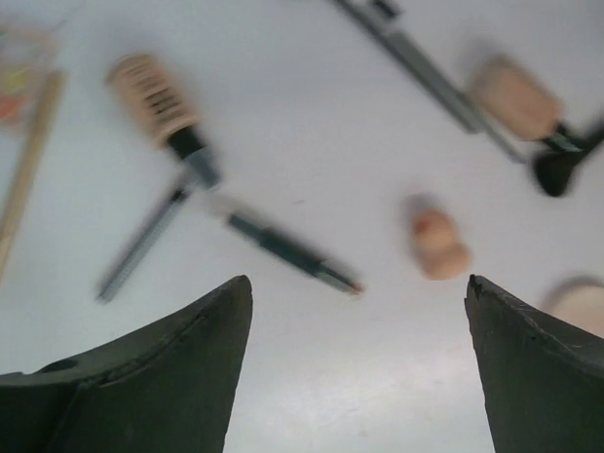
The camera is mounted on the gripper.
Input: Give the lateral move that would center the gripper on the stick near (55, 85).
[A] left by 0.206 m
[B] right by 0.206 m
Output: A
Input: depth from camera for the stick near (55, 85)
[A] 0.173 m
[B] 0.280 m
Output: B
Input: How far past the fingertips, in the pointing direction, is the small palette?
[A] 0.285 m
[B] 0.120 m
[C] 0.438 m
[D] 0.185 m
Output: D
